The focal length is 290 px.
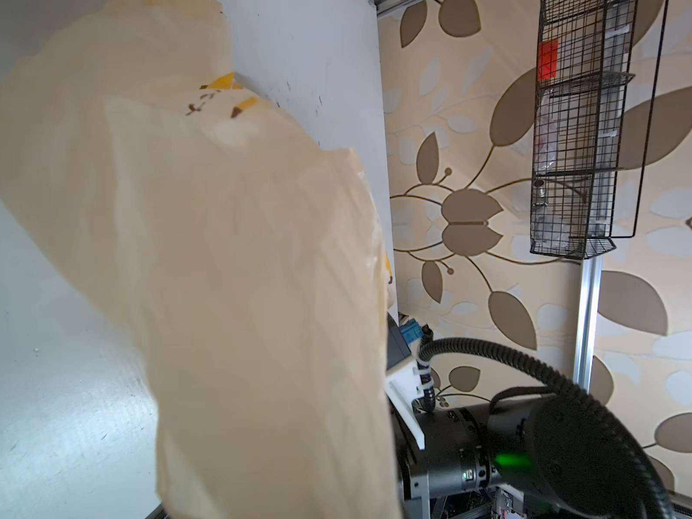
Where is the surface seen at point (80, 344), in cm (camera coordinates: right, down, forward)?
(-22.9, 6.9, 25.8)

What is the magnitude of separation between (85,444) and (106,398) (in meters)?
0.037

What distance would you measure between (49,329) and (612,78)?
2.530 ft

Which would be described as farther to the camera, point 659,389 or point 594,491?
point 659,389

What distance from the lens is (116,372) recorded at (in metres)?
0.281

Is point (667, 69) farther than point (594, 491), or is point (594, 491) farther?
point (667, 69)

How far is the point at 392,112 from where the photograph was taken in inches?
27.91

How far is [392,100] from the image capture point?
0.702 m

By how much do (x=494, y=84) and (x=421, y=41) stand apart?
18.8cm

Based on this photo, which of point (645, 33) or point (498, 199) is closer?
point (645, 33)

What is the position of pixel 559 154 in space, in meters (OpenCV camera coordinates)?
(0.365, -0.169, 0.482)

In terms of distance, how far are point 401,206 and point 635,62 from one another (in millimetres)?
479

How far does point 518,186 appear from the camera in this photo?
1.956 feet

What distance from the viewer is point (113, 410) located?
0.280 m

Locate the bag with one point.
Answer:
(234, 269)

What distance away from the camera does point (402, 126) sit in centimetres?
70.3

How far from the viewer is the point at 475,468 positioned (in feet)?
0.730

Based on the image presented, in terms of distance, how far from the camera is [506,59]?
21.71 inches
